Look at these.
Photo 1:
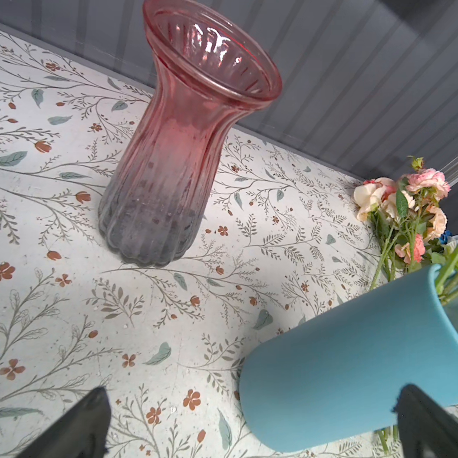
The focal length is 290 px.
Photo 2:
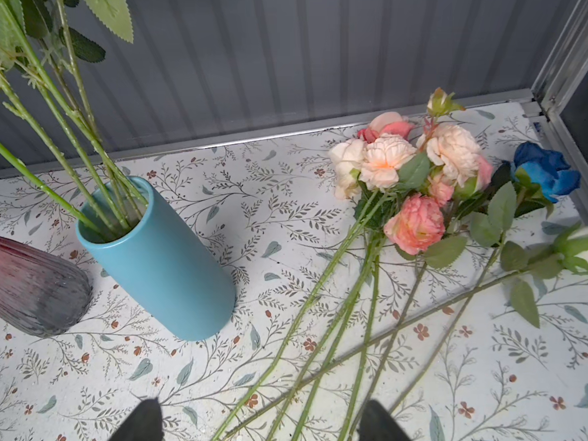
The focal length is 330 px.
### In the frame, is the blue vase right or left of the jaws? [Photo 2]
left

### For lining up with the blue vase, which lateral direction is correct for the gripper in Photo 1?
right

